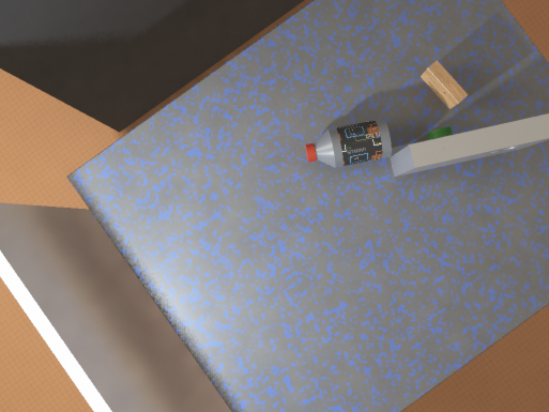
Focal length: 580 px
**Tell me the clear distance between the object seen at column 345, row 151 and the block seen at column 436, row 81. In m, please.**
0.105

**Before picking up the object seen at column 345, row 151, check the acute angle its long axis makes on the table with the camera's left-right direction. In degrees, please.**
11

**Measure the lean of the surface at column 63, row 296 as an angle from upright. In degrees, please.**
0

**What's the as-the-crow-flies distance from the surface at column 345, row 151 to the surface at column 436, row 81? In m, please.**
0.193

